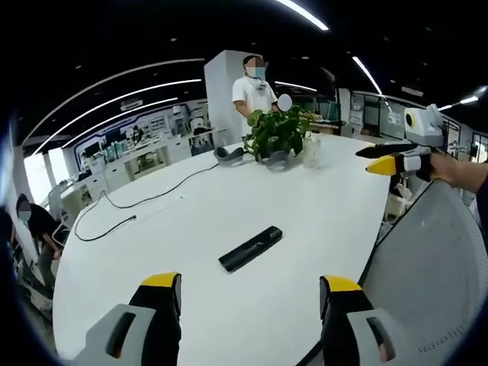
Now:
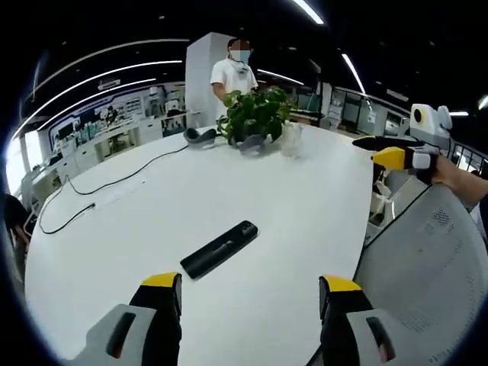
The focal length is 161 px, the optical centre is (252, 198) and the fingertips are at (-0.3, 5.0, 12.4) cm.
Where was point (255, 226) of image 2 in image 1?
[280, 230]
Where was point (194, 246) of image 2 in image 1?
[229, 247]
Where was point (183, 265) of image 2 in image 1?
[221, 261]
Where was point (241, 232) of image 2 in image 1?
[268, 236]
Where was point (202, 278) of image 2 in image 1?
[235, 272]
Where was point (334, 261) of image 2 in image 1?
[346, 260]
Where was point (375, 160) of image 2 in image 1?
[370, 170]
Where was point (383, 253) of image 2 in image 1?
[392, 251]
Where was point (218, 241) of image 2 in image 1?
[249, 243]
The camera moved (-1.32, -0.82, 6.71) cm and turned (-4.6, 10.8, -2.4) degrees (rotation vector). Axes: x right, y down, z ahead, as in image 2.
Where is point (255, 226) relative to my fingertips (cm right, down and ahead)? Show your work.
Same point in image 1: (280, 230)
Lens distortion: small
Without the rotation = (280, 230) rotated by (4.6, -10.8, 2.4) degrees = (248, 217)
Parallax in y = 217 - 226 = -9 px, too small to triangulate
Depth by eye ≈ 29.9 cm
Right of the camera = (x - centre x) · depth / focal length = (255 - 252) · 29.9 / 161 = 0.6 cm
Down from the camera = (y - centre y) · depth / focal length = (226 - 198) · 29.9 / 161 = 5.2 cm
Offset = (right, down, depth) - fingertips = (0.6, 5.2, 29.9) - (-0.3, 5.0, 12.4) = (0.9, 0.2, 17.5) cm
Would closing now pinch that exact spot? no
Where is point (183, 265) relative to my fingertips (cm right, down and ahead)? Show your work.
Same point in image 1: (221, 261)
Lens distortion: too large to triangulate
Depth by eye ≈ 22.0 cm
Right of the camera ≈ -10.7 cm
Down from the camera ≈ 10.5 cm
Offset = (right, down, depth) - fingertips = (-10.7, 10.5, 22.0) - (-0.3, 5.0, 12.4) = (-10.4, 5.5, 9.6) cm
Would closing now pinch that exact spot? no
